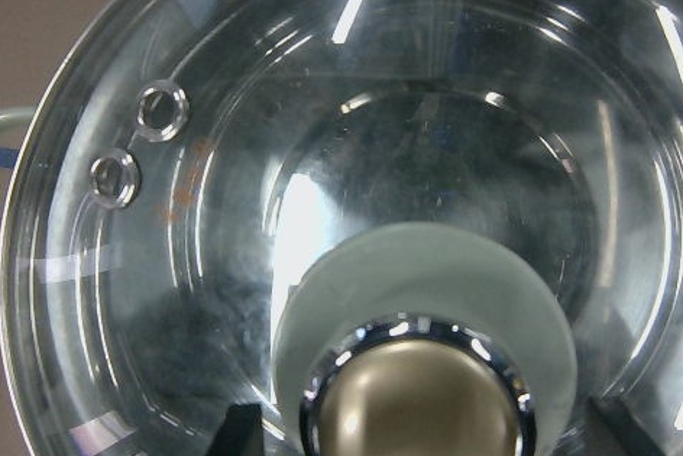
Horizontal direction the lid must be moved in the image to align with the gripper: left.
camera-frame move from the lid at (504,51) to the beige knob at (417,426): 4 centimeters to the left, 9 centimeters down and 12 centimeters back
